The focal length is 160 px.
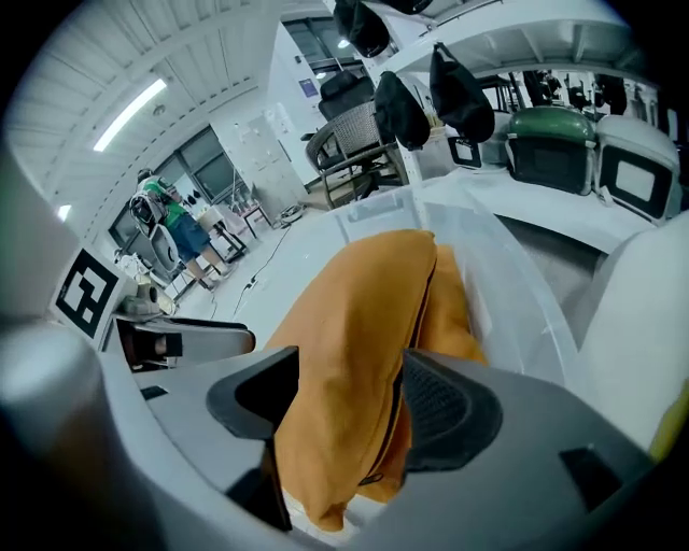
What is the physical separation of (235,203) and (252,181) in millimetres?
796

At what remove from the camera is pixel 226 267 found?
1834 millimetres

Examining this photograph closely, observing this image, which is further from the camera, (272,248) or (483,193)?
(272,248)

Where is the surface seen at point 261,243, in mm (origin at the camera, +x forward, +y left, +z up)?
(2069, 1127, 355)

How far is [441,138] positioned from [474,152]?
533 millimetres

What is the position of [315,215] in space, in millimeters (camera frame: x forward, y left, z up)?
(1806, 320, 621)

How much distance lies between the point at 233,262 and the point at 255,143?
7.291 feet

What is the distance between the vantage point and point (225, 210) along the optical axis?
1.903 m

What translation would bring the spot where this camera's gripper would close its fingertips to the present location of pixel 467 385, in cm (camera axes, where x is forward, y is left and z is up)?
(-6.5, -5.0, 1.2)

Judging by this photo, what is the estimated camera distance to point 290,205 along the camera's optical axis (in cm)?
297.6

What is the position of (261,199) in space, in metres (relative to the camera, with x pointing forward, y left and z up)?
(2.745, 1.559, 1.324)

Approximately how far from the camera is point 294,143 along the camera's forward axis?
262.1 cm

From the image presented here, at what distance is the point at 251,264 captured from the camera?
1566mm

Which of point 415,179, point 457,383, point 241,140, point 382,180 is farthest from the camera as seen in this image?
point 241,140

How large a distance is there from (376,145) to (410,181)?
44.1 centimetres

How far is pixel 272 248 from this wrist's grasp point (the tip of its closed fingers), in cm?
170.5

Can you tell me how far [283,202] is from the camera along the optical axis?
291.9 centimetres

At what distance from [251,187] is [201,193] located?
1.363m

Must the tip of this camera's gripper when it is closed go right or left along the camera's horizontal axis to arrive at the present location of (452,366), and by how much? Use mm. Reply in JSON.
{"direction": "right", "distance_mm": 54}

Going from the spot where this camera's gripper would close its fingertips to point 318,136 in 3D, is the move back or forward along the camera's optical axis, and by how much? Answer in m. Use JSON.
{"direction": "forward", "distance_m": 0.716}

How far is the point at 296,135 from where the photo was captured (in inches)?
101.17

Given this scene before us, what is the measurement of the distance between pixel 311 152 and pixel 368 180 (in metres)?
0.563

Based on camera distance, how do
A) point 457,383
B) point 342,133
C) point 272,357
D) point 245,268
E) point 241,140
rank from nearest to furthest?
point 457,383, point 272,357, point 342,133, point 245,268, point 241,140

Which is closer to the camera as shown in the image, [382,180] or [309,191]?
[382,180]

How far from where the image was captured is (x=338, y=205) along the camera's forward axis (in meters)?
1.546

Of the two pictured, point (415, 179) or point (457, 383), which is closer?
point (457, 383)

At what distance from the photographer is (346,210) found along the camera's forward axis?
479 millimetres
